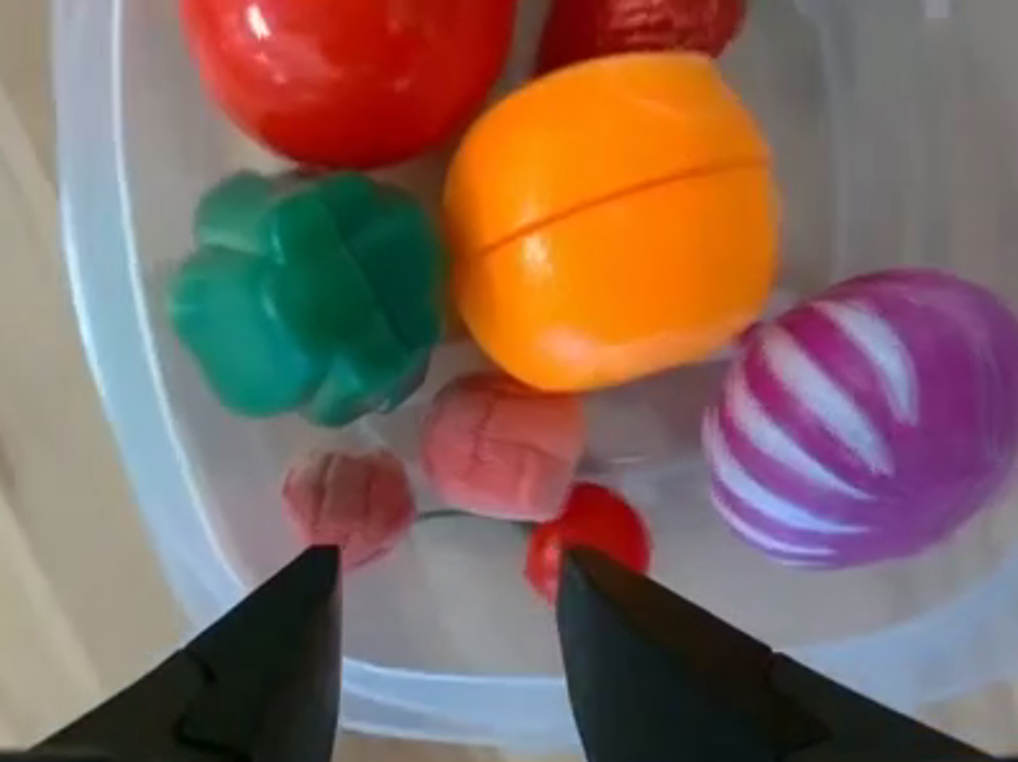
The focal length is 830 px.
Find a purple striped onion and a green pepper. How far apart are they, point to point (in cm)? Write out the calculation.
Purple striped onion: pixel (870, 412), depth ≈ 12.3 cm
Green pepper: pixel (313, 295), depth ≈ 11.9 cm
Offset in the image plane ≈ 8.5 cm
Depth offset = 12.3 - 11.9 = 0.4 cm
Total distance = √(offset in the image plane² + depth offset²) = √(8.5² + 0.4²) = 8.5 cm
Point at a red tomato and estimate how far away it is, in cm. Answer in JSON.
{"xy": [346, 57], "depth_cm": 11.7}
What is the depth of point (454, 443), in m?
0.153
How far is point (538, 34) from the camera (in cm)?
14.9
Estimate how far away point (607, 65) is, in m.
0.117
